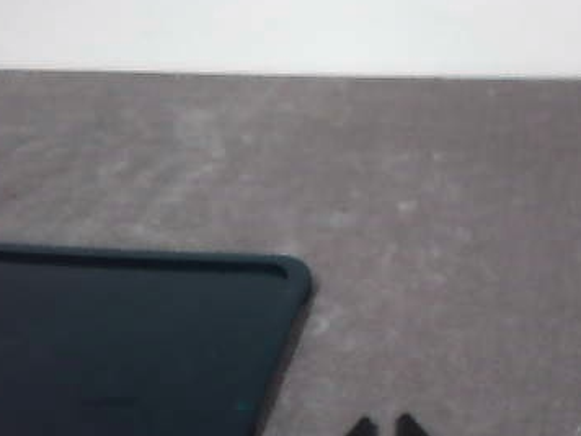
Q1. Please tell me the depth of the dark tray @ (61, 355) as seen from the camera. I need it in cm. Tell me briefly.
A1. 35.8 centimeters from the camera.

Q2. Camera distance of point (203, 188)? I need it in cm. Answer in a sentence.
A2. That's 51.6 centimeters.

Q3. Depth ordering question: point (234, 386) in front of point (53, 333) relative to the camera? Answer yes or no.
A3. Yes.

Q4. What's the 3D distance the dark tray @ (61, 355) to point (203, 188)? I need it in cm. Answer in a sentence.
A4. It's about 18.6 centimeters.

